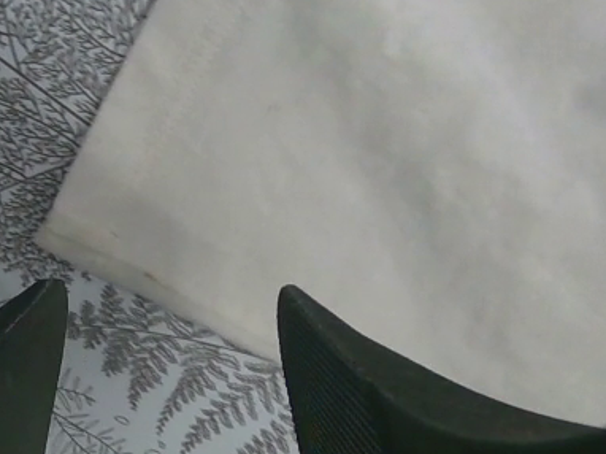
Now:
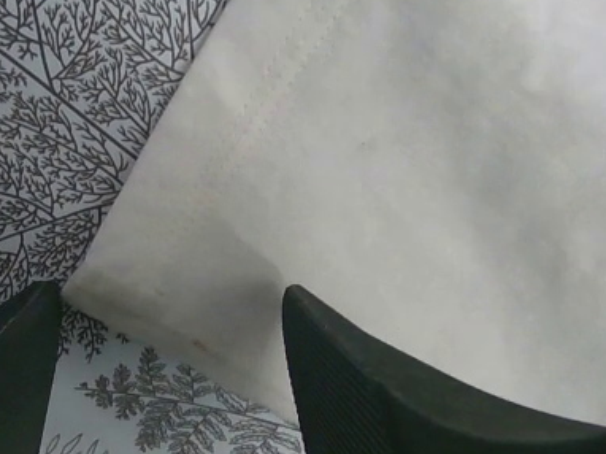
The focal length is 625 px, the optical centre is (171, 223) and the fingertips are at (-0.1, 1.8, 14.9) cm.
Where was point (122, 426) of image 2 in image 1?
[90, 354]
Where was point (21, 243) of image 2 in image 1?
out of view
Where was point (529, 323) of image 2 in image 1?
[411, 247]
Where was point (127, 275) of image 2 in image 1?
[87, 220]
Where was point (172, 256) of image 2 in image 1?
[123, 203]
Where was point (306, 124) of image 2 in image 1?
[224, 92]
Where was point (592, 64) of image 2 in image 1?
[434, 35]
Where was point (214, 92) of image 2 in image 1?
[150, 70]
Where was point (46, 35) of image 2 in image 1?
[13, 28]
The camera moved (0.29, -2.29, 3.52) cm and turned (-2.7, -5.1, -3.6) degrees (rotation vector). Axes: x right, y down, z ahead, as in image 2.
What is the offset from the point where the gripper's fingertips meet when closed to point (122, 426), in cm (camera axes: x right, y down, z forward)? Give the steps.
In image 1: (90, 354)
Lens distortion: small
Corrected for the turn = (90, 354) rotated by (2.7, 5.1, 3.6) degrees = (139, 319)
Disparity in y = 319 − 426 = -107 px
Pixels from centre = 319 − 223 = 96 px
Depth = (focal length × move down − pixels from centre × move ahead) / disparity = (625 × (-2.29) − 96 × 3.52) / (-107) = (-1431.25 − 337.92) / (-107) = -1769.17 / (-107) = 16.5 cm
Right of the camera = (x − centre x) × depth / focal length = (122 − 171) × 16.5 / 625 = -1.3 cm
Down from the camera = (y − centre y) × depth / focal length = (426 − 223) × 16.5 / 625 = 5.4 cm
From the fingertips = (right, down, depth) − fingertips = (-1.3, 5.4, 16.5) − (-0.1, 1.8, 14.9) = (-1.2, 3.6, 1.6) cm
Between the fingers? no
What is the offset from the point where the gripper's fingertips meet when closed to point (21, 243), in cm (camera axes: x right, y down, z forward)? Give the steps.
In image 1: out of view, so can't triangulate
Estimated depth ≈ 14.8 cm
Right of the camera = (x − centre x) × depth / focal length = (21 − 171) × 14.8 / 625 = -3.6 cm
Down from the camera = (y − centre y) × depth / focal length = (243 − 223) × 14.8 / 625 = 0.5 cm
From the fingertips = (right, down, depth) − fingertips = (-3.6, 0.5, 14.8) − (-0.1, 1.8, 14.9) = (-3.5, -1.3, -0.1) cm
Between the fingers? maybe
